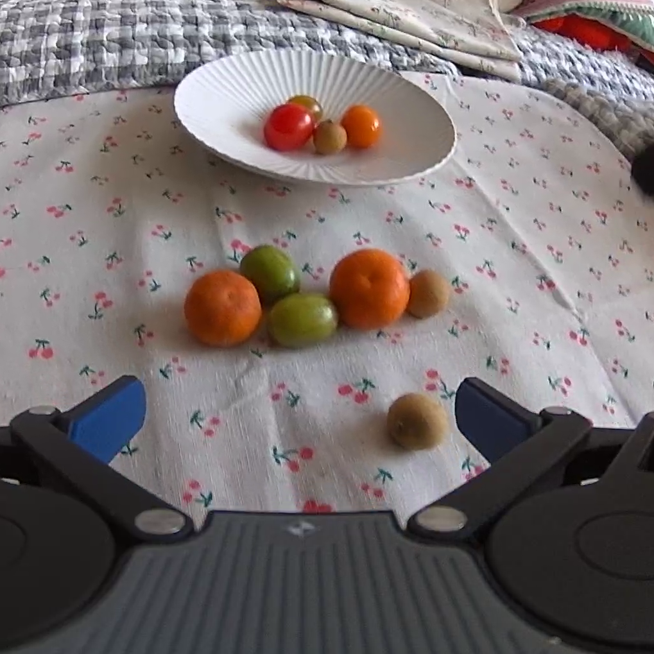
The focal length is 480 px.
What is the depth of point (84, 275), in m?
0.257
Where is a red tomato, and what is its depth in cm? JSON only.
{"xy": [287, 128], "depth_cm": 34.3}
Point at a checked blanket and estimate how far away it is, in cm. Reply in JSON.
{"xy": [63, 24], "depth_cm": 39.3}
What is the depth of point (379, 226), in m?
0.318
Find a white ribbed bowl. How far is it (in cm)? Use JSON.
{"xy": [236, 107], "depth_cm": 37.1}
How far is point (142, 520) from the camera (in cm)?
6.1
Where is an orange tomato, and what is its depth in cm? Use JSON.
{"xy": [361, 126], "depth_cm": 35.4}
